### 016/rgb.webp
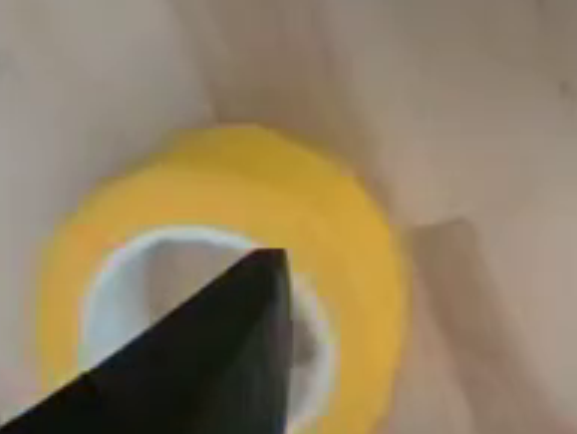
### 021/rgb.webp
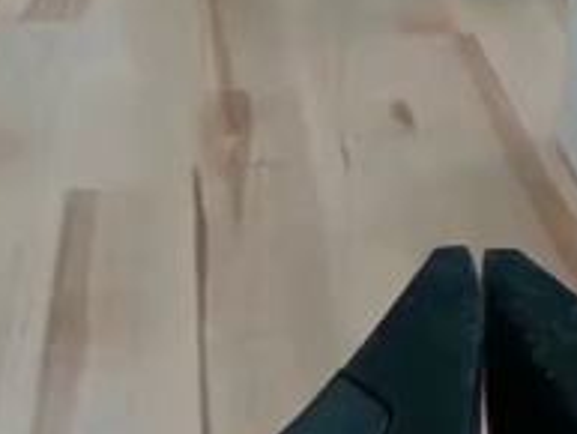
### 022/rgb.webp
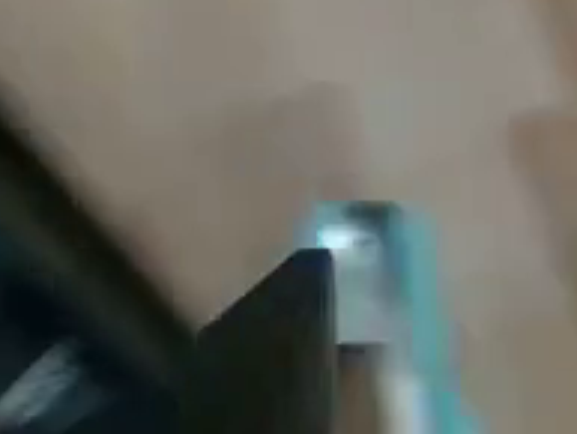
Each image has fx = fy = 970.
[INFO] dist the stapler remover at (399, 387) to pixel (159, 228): 0.07 m
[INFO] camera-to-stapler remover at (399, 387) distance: 0.16 m
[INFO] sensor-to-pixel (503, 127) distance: 0.19 m
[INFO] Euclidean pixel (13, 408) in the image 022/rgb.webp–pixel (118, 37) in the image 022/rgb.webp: 0.09 m
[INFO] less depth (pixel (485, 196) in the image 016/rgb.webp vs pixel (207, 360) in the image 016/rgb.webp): pixel (207, 360) in the image 016/rgb.webp
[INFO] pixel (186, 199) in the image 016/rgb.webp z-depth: 0.16 m
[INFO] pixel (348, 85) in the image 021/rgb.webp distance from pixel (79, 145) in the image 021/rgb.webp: 0.11 m
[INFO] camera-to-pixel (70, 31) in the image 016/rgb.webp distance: 0.17 m
